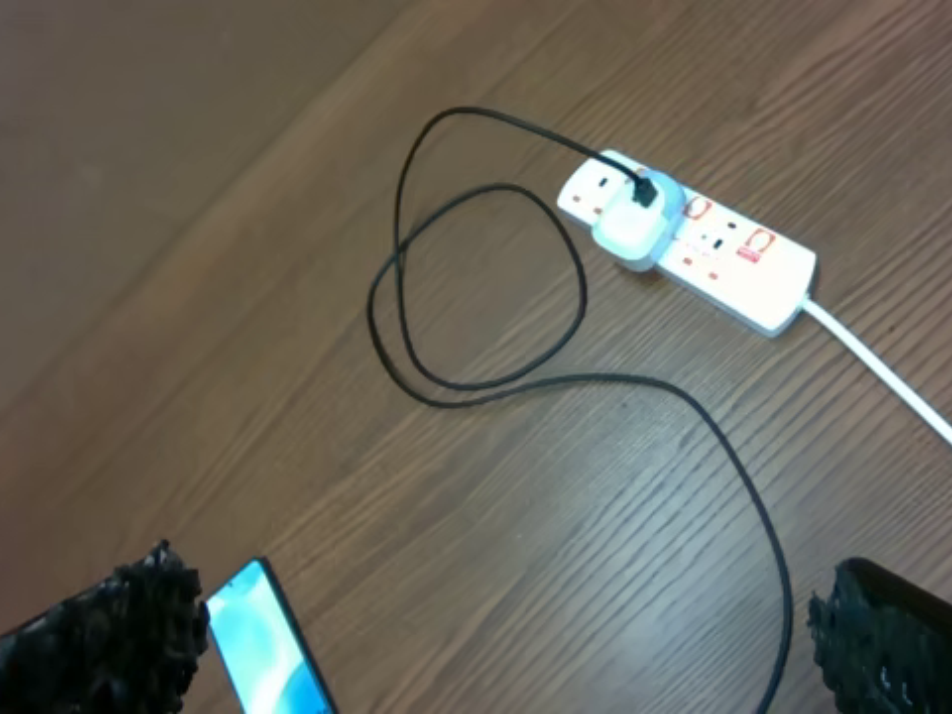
### For alignment with the socket at <730, 258>, what lateral step should the arm take? Say it as you would aloud.
Right: fifteen centimetres

### Measured only along the gripper's pointing direction, how far away from the fingertips is the socket at <730, 258>? Say it as you would aloud.
Thirty-eight centimetres

